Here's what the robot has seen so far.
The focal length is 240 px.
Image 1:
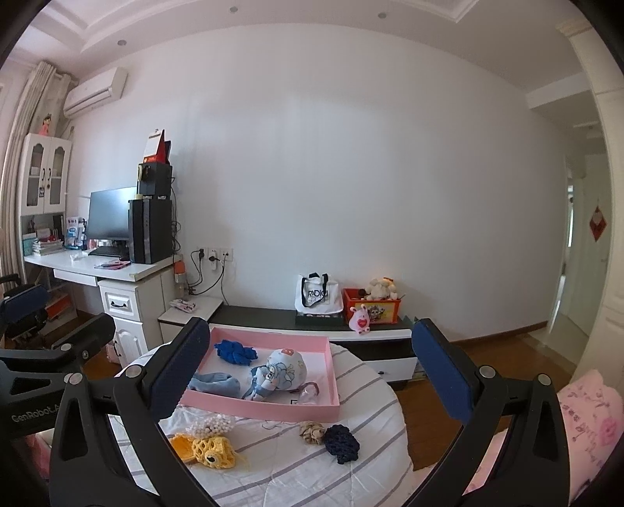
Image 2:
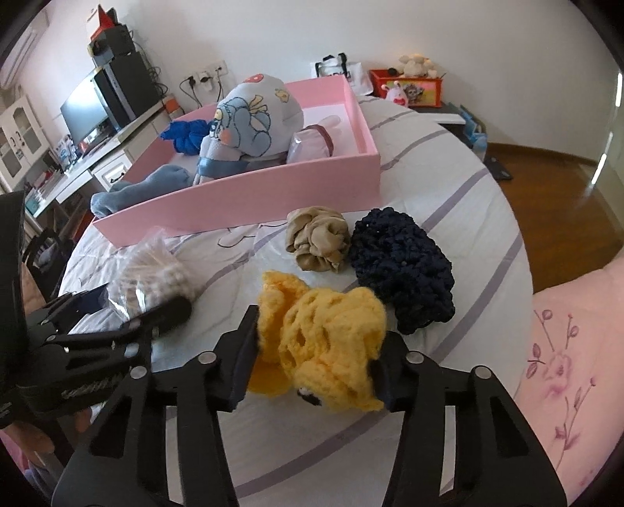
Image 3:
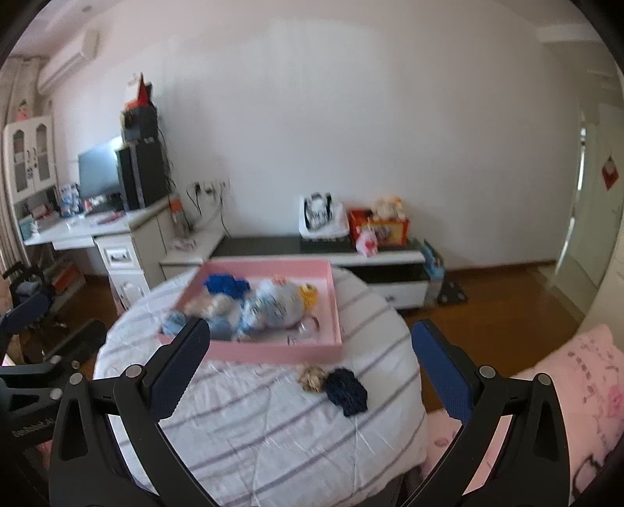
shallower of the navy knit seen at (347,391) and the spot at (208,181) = the navy knit seen at (347,391)
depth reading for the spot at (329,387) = 248 mm
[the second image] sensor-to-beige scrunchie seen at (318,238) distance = 109 mm
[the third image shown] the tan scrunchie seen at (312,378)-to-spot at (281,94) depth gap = 844 mm
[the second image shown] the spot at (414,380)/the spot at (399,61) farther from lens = the spot at (399,61)
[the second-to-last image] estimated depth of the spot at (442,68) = 835 mm
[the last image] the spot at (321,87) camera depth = 1084 mm
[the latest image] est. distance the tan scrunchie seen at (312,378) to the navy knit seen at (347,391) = 45 mm
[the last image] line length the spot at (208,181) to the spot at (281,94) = 652 mm
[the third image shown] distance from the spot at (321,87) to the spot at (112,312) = 2019 mm
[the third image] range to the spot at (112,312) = 1276 mm
